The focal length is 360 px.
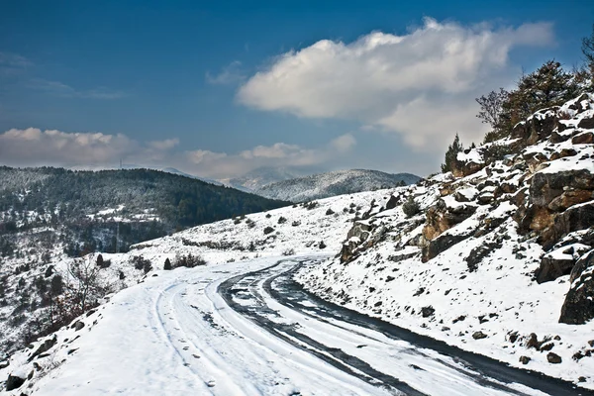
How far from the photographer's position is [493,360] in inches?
330

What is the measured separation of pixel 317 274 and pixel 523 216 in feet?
47.1

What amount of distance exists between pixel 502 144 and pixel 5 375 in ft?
86.1

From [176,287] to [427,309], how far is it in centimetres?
1478

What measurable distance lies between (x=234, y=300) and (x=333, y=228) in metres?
55.1

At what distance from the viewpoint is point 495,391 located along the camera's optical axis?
671 centimetres

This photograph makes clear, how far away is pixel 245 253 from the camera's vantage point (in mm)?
56906

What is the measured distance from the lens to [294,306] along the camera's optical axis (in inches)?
623

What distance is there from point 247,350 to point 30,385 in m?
5.55

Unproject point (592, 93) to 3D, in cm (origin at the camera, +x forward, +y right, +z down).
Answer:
(1727, 1414, -500)

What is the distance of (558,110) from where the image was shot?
17.9 m

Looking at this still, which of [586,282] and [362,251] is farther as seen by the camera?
[362,251]

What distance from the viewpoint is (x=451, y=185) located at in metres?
20.9

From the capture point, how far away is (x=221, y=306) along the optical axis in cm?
1603

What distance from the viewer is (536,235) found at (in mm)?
12602

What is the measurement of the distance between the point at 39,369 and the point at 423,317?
39.7ft

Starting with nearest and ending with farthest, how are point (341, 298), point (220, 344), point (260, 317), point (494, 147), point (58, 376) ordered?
point (58, 376)
point (220, 344)
point (260, 317)
point (341, 298)
point (494, 147)

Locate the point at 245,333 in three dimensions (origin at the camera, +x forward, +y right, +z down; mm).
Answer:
(11445, -1649, 4287)

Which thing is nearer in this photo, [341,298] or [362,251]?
[341,298]

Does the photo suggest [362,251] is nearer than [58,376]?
No

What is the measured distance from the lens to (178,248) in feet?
239

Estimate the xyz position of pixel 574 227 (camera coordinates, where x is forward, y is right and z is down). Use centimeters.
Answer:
(1116, 859, 90)

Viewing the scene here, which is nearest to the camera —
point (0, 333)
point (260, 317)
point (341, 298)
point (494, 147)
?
point (260, 317)
